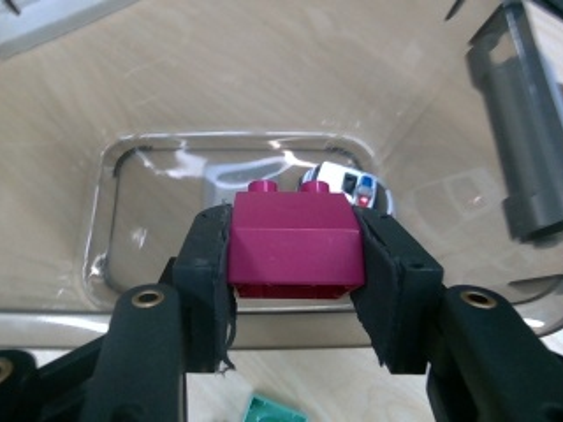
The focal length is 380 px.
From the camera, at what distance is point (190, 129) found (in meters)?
0.274

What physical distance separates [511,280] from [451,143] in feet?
0.268

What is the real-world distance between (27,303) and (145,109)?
15.2cm

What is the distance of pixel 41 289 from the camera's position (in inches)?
8.97

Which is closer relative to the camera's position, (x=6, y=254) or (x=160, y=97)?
(x=6, y=254)

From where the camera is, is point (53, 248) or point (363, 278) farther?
point (53, 248)

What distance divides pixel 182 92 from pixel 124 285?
148mm

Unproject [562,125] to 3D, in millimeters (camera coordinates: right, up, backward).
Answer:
(101, 31, -144)

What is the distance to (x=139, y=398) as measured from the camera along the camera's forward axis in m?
0.047

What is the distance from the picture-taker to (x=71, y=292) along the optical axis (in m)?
0.229

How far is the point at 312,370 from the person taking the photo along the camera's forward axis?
22.7 cm

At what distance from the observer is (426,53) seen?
0.318m

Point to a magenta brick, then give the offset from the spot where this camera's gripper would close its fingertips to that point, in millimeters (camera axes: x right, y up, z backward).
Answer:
[291,243], offset (0, -1, 22)

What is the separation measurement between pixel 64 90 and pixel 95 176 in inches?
3.12

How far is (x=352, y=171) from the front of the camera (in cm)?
22.5

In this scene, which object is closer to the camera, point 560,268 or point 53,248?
point 560,268

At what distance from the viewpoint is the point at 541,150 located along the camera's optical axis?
143 mm

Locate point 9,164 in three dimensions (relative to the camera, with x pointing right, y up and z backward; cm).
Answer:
(-19.0, 3.3, -25.4)
